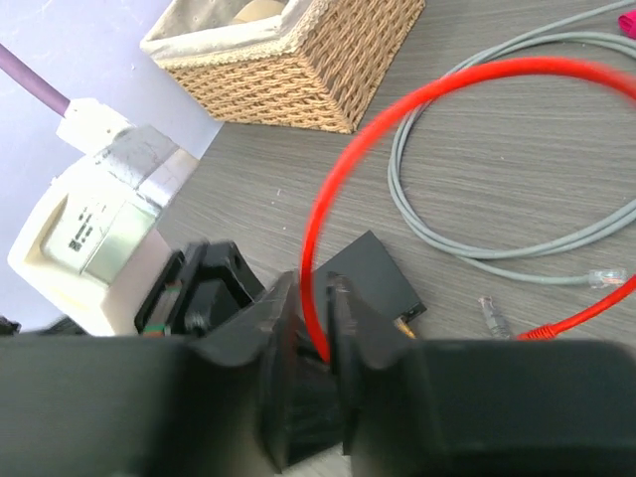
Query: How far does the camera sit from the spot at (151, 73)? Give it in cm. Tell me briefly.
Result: Roughly 68.1 cm.
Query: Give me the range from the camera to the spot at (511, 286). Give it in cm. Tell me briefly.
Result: Estimated at 33.5 cm.
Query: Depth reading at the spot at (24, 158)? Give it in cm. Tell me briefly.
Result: Around 58.5 cm.
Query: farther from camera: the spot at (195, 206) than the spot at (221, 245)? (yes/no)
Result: Yes
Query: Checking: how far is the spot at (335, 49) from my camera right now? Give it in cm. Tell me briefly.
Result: Estimated at 46.7 cm.
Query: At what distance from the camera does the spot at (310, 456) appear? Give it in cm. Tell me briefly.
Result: About 18.2 cm.
